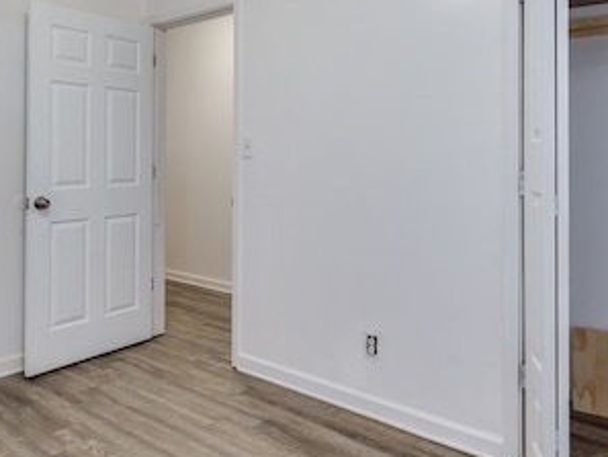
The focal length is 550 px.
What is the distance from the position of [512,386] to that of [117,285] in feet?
8.28

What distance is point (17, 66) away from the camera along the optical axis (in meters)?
3.30

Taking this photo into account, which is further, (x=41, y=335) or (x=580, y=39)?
(x=41, y=335)

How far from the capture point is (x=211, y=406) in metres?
2.96

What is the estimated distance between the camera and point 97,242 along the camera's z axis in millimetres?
3596

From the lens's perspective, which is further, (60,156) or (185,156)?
(185,156)

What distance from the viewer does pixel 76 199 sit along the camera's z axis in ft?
11.4

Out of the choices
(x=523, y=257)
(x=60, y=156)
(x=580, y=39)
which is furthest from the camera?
(x=60, y=156)

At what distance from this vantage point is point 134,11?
381cm

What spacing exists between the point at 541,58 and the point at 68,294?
297cm

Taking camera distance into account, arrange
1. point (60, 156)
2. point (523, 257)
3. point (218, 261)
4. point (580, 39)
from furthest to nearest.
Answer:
point (218, 261)
point (60, 156)
point (580, 39)
point (523, 257)

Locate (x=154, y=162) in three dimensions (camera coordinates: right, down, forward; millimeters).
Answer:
(-1038, -480, 3883)

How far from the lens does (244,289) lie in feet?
11.1

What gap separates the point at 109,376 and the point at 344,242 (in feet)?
5.33

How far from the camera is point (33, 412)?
295 cm

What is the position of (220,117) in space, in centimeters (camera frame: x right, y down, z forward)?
(-78, -107, 515)

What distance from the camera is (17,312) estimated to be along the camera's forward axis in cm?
350

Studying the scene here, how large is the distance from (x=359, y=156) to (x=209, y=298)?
2779mm

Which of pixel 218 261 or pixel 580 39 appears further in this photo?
pixel 218 261

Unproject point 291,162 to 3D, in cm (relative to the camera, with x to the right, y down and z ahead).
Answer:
(-6, -38, 303)

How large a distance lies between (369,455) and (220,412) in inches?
31.9

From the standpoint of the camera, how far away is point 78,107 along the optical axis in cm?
341

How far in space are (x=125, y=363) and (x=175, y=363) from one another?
0.30 metres
